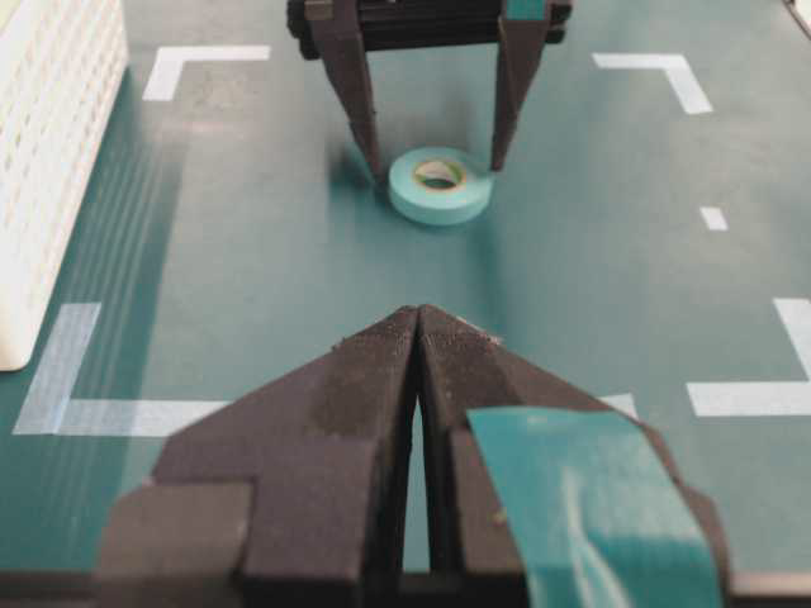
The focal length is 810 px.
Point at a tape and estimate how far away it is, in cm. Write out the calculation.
Pixel: (440, 186)
Edges: (389, 186), (492, 186)
Size in pixels = 492 - 389 = 103 px
Actual size ≈ 5.4 cm
Depth = focal length * actual size / size in pixels = 810 * 5.4 / 103 = 42.5 cm
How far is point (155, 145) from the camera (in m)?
0.453
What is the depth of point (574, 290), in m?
0.385
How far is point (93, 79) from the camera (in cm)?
42.9
